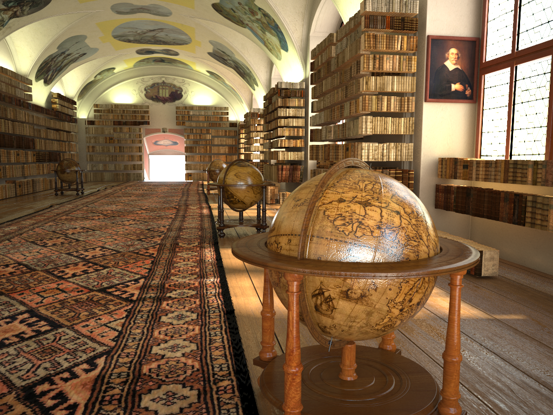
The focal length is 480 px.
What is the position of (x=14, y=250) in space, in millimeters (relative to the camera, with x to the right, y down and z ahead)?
(-4011, 519, 7325)

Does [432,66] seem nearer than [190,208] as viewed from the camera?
Yes

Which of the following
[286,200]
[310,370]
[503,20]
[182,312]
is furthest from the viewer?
[503,20]

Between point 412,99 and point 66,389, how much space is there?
6323 millimetres

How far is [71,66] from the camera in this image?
24.6 metres

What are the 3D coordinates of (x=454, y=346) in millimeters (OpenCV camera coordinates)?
(845, 610, 2266)

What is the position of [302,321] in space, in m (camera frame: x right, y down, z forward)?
(0.13, 0.53, 2.42)

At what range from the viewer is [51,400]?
110 inches

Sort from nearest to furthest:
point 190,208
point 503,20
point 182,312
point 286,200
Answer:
point 286,200 → point 182,312 → point 503,20 → point 190,208

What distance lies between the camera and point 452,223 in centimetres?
777

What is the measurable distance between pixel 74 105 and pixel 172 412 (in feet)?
100

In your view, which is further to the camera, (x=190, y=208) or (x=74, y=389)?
(x=190, y=208)

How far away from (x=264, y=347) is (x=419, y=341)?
4.89 ft

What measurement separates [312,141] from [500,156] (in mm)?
4575

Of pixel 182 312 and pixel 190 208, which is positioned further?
pixel 190 208

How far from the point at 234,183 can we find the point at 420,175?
3246mm

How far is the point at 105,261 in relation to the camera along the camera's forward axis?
662 centimetres

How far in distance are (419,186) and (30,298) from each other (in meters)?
5.67

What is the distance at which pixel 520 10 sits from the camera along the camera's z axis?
21.4ft

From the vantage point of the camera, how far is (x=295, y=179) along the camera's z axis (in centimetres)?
1526

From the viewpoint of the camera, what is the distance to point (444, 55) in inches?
291

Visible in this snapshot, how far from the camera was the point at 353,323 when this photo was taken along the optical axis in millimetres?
2239

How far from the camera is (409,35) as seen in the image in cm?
728
